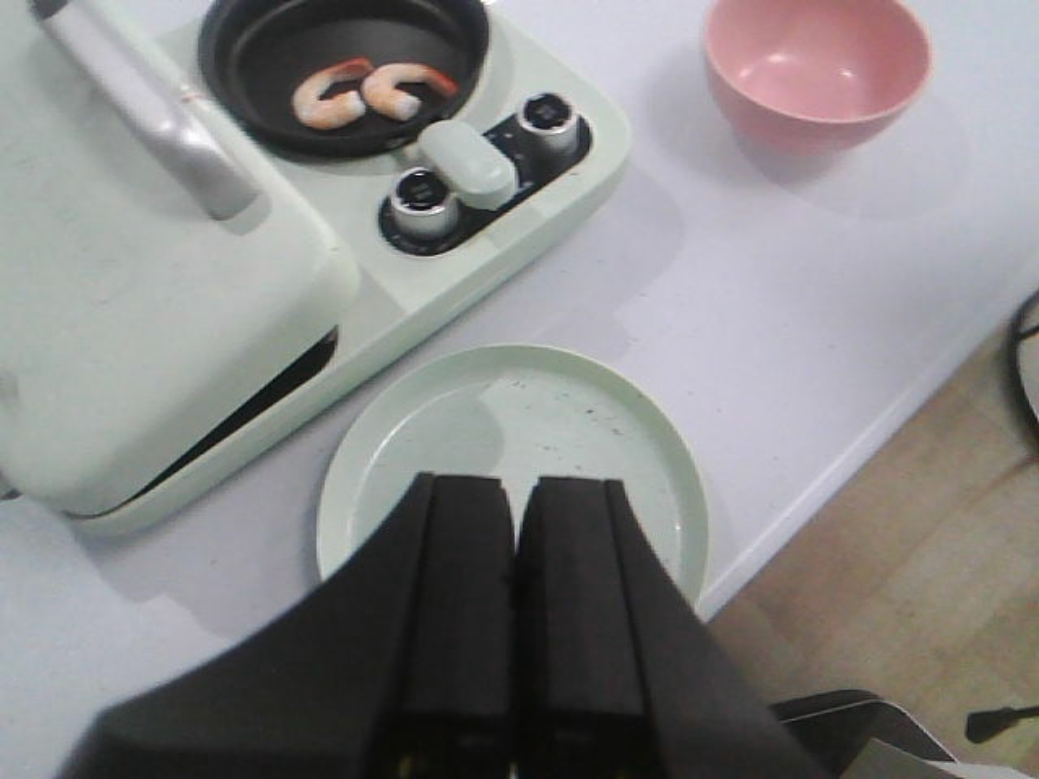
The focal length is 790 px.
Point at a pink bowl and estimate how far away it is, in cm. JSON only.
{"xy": [806, 73], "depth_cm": 52.8}
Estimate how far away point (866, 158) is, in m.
0.51
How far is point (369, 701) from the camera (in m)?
0.07
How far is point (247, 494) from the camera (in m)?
0.40
